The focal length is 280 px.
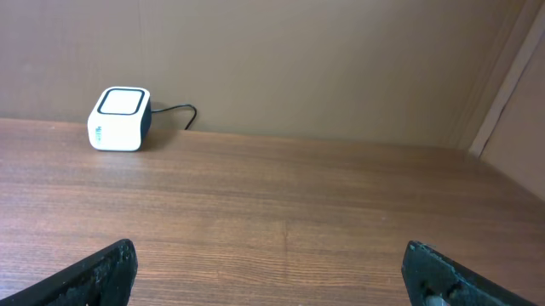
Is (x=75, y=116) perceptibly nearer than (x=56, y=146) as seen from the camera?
No

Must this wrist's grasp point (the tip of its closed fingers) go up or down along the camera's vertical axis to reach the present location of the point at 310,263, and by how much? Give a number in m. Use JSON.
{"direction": "down", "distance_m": 0.095}

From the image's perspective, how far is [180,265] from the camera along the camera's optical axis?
299 millimetres

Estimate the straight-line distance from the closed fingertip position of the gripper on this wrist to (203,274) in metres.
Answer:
0.229

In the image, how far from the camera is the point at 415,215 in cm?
42.4

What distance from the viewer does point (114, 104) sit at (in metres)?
0.513

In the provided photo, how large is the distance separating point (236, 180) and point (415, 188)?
32.3cm

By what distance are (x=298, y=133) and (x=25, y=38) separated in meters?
0.590

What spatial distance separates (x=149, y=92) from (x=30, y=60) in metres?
0.258

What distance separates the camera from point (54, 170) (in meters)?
0.434

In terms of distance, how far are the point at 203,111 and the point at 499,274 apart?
1.877 ft

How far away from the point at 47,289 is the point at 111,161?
47.0 centimetres

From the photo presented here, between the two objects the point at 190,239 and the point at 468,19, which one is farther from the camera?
the point at 468,19

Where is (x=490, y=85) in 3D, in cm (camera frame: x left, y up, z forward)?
(-49.5, 15.0, 61.5)

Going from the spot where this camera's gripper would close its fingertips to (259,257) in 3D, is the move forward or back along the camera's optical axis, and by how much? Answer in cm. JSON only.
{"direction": "forward", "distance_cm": 22.4}

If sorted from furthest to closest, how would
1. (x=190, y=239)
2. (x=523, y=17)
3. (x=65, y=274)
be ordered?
(x=523, y=17), (x=190, y=239), (x=65, y=274)

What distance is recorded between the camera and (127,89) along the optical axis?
54.8 centimetres

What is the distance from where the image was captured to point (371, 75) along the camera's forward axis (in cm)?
59.9

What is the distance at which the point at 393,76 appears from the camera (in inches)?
23.67

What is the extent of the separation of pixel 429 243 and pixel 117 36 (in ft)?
2.149

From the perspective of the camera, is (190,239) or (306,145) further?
(306,145)

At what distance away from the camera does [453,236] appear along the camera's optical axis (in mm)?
389

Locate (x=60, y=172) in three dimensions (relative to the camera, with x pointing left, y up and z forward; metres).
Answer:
(0.329, -0.033, 0.429)

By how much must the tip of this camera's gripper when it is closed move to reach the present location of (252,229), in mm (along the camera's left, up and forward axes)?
(22, -67, 265)

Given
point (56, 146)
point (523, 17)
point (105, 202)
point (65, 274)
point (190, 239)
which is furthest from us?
point (523, 17)

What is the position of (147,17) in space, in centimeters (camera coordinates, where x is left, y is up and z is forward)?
(23.9, 26.4, 53.6)

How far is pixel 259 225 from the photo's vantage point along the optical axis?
0.368 meters
